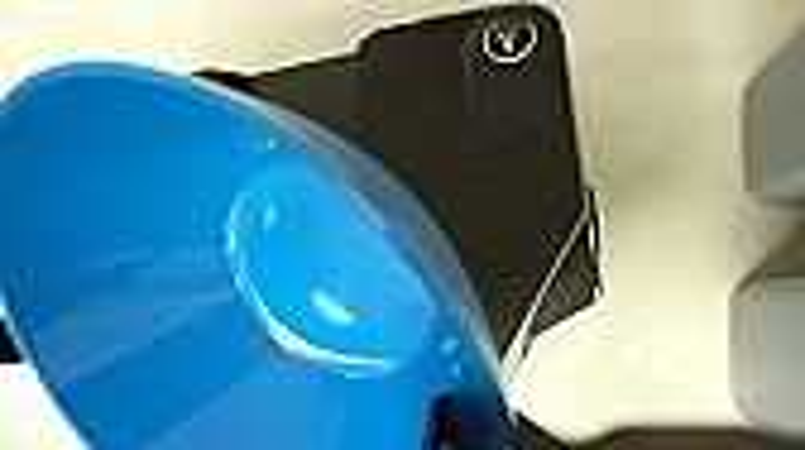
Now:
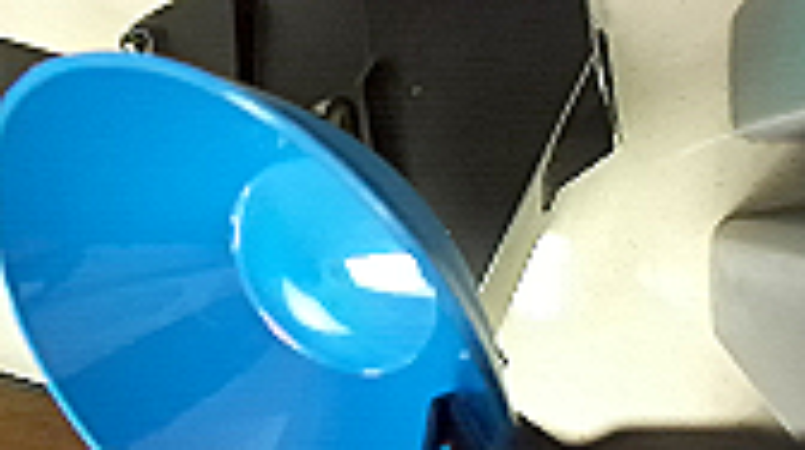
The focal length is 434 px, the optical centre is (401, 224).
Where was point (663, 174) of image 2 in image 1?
[635, 318]
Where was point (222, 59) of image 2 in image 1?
hidden
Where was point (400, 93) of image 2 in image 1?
hidden
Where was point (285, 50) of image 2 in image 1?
hidden
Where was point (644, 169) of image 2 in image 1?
[616, 311]
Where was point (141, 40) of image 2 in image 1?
hidden
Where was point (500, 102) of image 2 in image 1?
[489, 246]
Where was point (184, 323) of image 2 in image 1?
moved
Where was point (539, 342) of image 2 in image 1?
out of view
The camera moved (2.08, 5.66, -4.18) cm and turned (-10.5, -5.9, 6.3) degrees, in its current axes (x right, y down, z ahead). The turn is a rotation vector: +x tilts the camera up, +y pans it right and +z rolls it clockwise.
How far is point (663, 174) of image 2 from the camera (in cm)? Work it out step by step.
Same point in image 1: (635, 318)
Lens distortion: small
Without the rotation = (635, 318) rotated by (10.5, 5.9, -6.3) degrees = (696, 211)
Parallax in y = 211 − 174 = 37 px
Pixels from centre = 211 − 224 = -13 px
Depth = (focal length × move down − pixels from centre × move ahead) / parallax = (434 × 5.66 − (-13) × (-4.18)) / 37 = (2456.44 − 54.34) / 37 = 2402.1 / 37 = 64.9 cm
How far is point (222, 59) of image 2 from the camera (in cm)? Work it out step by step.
Same point in image 1: hidden, so can't triangulate
Depth by eye ≈ 58.0 cm
